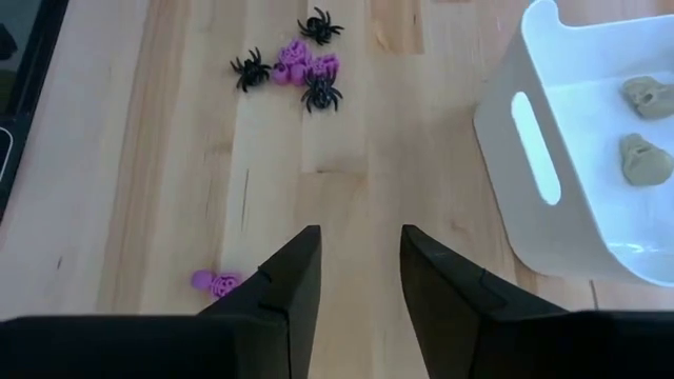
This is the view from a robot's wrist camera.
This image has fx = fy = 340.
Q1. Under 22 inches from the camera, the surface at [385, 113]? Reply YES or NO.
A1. YES

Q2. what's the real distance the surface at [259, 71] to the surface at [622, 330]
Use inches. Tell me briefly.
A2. distance from the surface at [259, 71] to the surface at [622, 330] is roughly 9.5 inches

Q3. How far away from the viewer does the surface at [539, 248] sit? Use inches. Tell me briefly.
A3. The camera sees the surface at [539, 248] at a depth of 7.0 inches.

